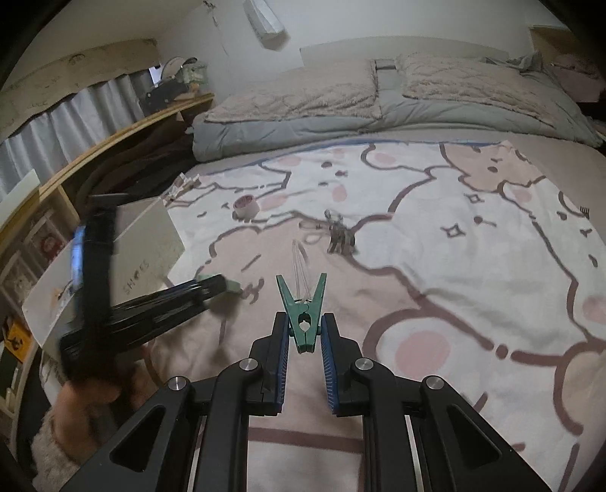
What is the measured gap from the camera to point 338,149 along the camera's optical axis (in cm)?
48.8

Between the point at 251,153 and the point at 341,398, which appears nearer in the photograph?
the point at 341,398

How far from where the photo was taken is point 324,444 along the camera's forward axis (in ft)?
0.41

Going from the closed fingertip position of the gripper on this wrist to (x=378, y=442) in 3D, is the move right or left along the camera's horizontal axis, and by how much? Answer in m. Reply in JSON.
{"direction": "right", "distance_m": 0.017}

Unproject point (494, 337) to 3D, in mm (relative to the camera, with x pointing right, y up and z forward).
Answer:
(159, -64, 140)

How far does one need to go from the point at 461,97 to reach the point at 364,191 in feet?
2.22

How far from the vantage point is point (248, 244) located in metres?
0.34

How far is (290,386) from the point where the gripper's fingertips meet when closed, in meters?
0.07

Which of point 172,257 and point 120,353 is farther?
point 172,257

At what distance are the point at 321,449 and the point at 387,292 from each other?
150 mm

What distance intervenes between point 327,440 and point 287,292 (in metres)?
0.11

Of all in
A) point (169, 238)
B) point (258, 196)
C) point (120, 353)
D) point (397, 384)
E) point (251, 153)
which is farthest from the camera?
point (251, 153)

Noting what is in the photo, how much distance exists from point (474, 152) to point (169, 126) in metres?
1.05

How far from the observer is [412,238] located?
25.7cm

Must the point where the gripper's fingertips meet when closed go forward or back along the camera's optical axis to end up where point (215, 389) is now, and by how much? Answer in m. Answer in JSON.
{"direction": "back", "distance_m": 0.066}

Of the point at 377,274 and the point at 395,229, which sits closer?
the point at 377,274

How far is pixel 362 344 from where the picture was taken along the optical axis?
0.18m

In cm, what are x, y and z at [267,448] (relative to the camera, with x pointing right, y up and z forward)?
(-2.7, -13.7, 12.9)

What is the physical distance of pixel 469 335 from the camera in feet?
0.50

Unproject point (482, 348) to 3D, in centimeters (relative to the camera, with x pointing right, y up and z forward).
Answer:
(14.4, -7.1, 13.9)

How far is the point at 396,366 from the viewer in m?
0.16

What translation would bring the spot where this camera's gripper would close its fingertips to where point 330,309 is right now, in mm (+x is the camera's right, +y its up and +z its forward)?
(23, -9, 86)

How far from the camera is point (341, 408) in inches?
2.50

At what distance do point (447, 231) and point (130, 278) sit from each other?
0.43m

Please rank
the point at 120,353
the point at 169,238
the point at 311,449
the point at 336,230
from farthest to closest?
the point at 169,238 > the point at 336,230 > the point at 311,449 > the point at 120,353

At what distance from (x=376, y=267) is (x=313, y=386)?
13.6 cm

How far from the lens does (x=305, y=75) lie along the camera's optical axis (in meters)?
0.78
